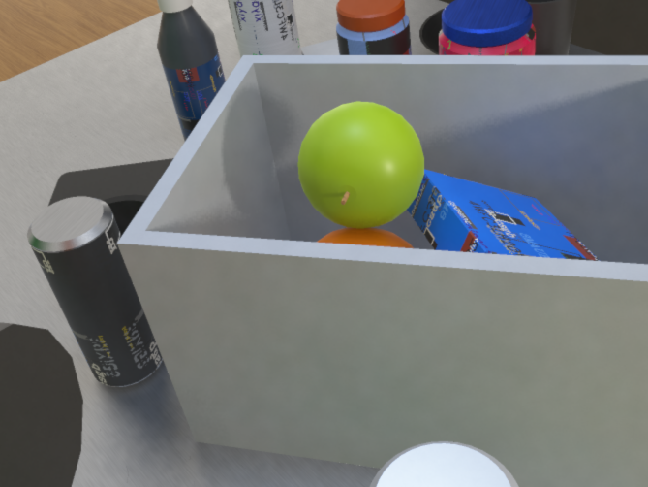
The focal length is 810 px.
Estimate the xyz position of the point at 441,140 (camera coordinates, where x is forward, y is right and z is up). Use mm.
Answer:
(552, 80, 70)

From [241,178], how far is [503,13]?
25.6 cm

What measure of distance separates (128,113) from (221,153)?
400 mm

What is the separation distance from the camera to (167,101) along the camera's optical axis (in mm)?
880

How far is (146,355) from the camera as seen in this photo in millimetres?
562

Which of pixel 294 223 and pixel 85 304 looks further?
pixel 294 223

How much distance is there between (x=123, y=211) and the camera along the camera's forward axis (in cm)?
67.0

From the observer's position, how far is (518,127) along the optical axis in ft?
1.74

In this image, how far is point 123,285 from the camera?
1.717 feet

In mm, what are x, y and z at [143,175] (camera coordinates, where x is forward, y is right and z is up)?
(760, -169, 64)

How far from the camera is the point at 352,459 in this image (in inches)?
19.44

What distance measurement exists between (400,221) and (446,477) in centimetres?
29.1

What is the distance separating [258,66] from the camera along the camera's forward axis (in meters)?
0.55

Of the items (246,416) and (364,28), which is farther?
(364,28)

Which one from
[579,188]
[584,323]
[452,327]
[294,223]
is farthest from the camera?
[294,223]

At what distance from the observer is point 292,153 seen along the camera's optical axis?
0.59 meters

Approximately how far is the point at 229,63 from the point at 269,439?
1.778 ft

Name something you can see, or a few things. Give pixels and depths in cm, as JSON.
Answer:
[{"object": "can", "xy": [95, 289], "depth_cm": 50.9}, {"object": "bottle", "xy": [188, 61], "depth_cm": 72.5}]
